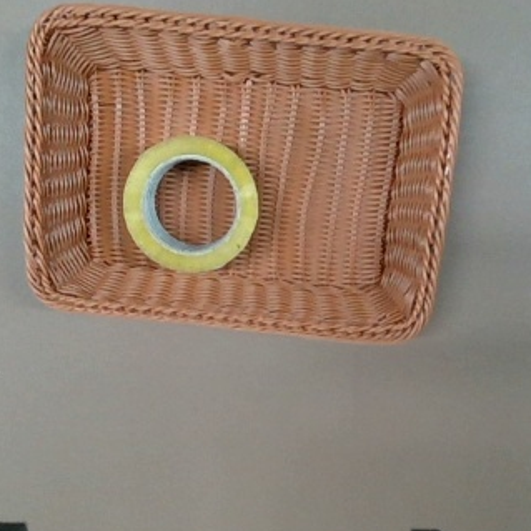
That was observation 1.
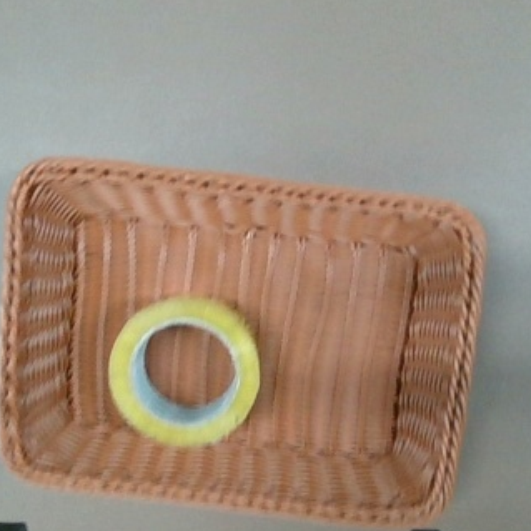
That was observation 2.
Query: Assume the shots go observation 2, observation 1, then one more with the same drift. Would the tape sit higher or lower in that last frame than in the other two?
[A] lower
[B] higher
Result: [B] higher
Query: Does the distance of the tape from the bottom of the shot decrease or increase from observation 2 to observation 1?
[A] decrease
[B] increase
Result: [B] increase
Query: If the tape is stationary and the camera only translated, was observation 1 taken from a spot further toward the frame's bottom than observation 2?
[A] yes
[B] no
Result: [A] yes
